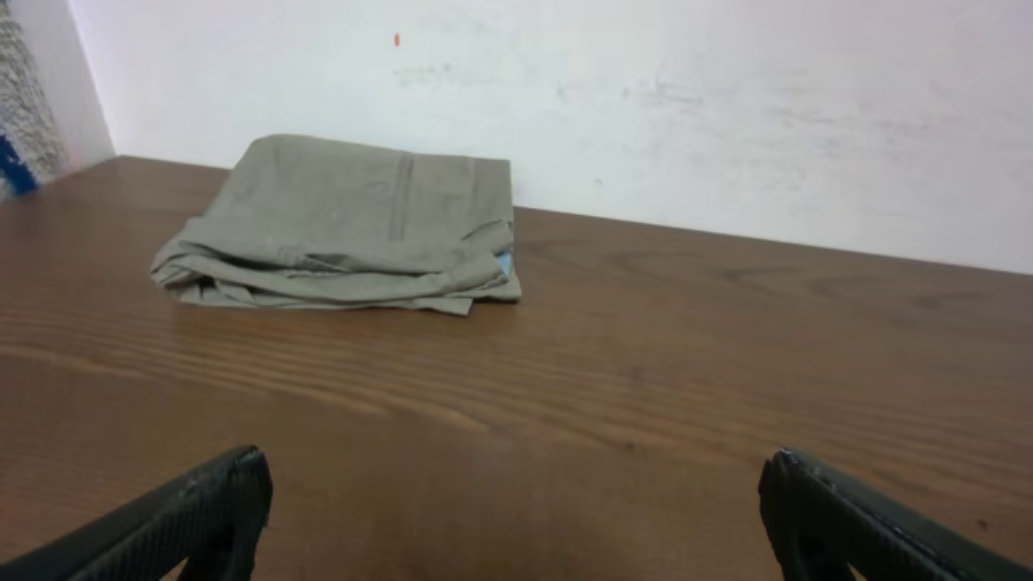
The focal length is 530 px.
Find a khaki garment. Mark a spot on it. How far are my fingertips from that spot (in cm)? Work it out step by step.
Where the fingertips would meet: pixel (515, 477), depth ~ 9.5 cm
Khaki garment: pixel (342, 225), depth ~ 48.1 cm
Ahead = object depth - fingertip depth = 48.1 - 9.5 = 38.6 cm
Right of the fingertips ~ -16.2 cm
Down from the fingertips ~ -9.5 cm
Total distance = sqrt(ahead**2 + right**2 + down**2) = sqrt(38.6**2 + (-16.2)**2 + (-9.5)**2) = 42.9 cm
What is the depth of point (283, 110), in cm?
58.8
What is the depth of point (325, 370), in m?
0.354
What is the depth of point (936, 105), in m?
0.518
